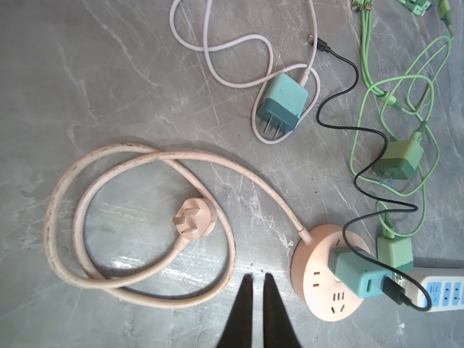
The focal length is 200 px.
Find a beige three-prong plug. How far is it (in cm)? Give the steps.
Location: (194, 218)
Edges: (184, 237), (208, 200)
Span in pixels = √((208 - 184)² + (237 - 200)²) = 44 px
True span ≈ 3.8 cm
Distance from the camera = focal length · true span / span in pixels = 200 · 3.8 / 44 = 17.3 cm
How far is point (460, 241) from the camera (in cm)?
35.6
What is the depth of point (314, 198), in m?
0.25
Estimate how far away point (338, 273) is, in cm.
20.8
